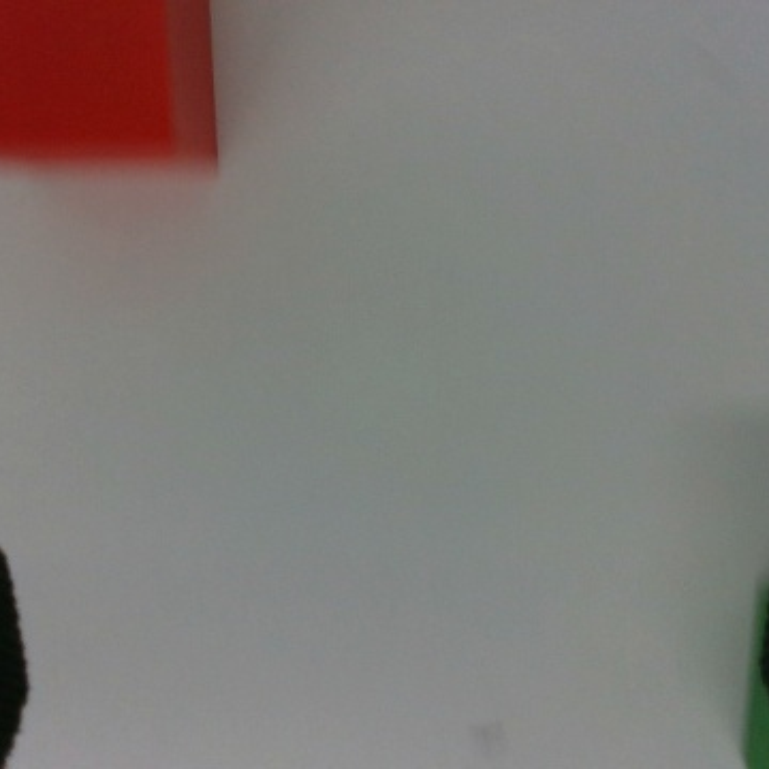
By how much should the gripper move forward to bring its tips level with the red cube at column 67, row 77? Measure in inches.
The red cube at column 67, row 77 is 3.8 in ahead.
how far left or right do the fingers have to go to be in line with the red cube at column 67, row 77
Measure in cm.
6.3 cm to the left to line up with the red cube at column 67, row 77.
